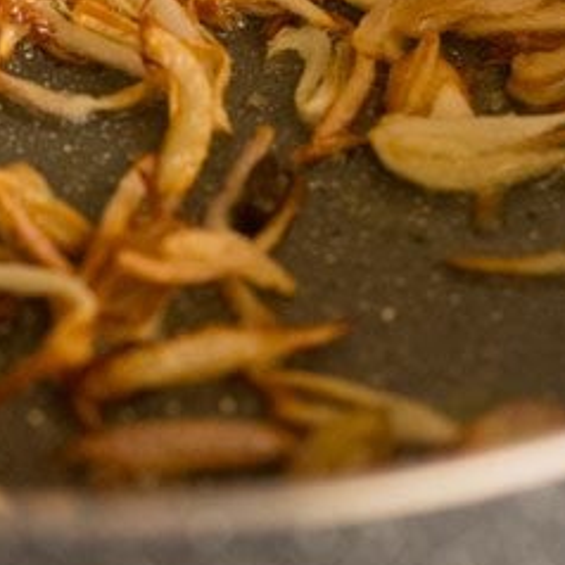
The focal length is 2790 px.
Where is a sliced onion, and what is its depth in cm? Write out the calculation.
Position in the image: (195, 359)
Endpoints: (79, 385), (345, 328)
Apparent span = √((345 − 79)² + (385 − 328)²) = 272 px
True span ≈ 3.8 cm
Depth = focal length × true span / apparent span = 2790 × 3.8 / 272 = 39.0 cm
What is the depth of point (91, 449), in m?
0.380
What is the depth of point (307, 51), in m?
0.449
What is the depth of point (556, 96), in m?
0.441
